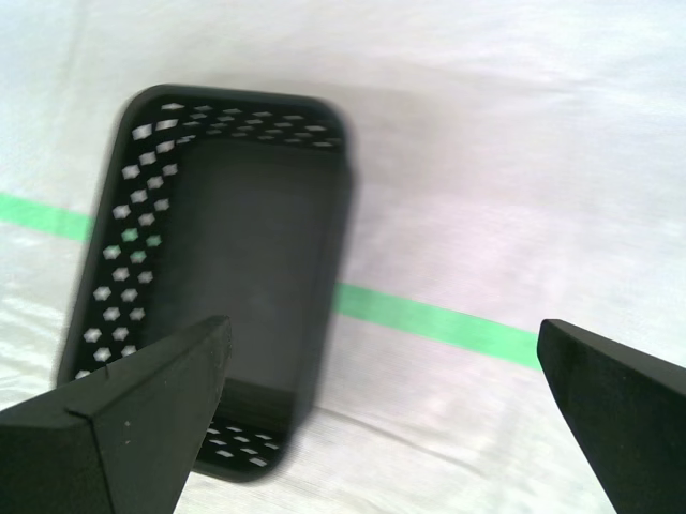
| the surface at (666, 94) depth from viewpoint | 23.8 centimetres |
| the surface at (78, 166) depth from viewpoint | 29.8 centimetres |
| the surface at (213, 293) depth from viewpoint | 26.7 centimetres |
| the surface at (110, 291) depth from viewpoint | 23.7 centimetres |
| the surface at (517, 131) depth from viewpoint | 25.0 centimetres |
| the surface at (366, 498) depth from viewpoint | 24.0 centimetres |
